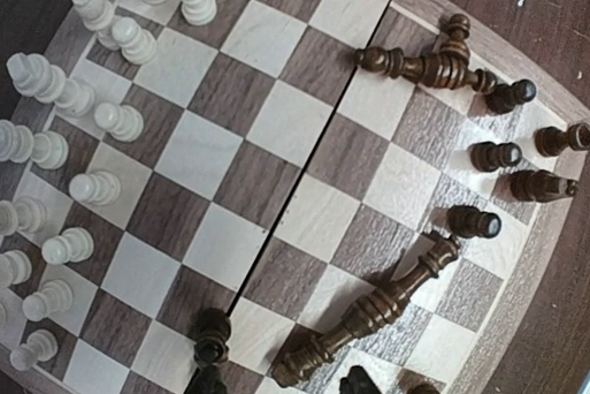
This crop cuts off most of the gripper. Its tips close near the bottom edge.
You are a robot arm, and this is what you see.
### how to center the jaws on the dark pawn located at (490, 157)? left or right, up or down, how much
[mm]
Right by 94mm; up by 31mm.

### How far above or below the gripper's pointing line does the square wooden chessboard located at (288, 176) sit in the in-hand camera (mm)?
Up by 20mm.

### How far forward, along the gripper's axis, is the square wooden chessboard located at (288, 176) from the tips of the jaws (mm)?
91mm.

### Camera-to-dark pawn located at (490, 157) range (mm)?
159mm.

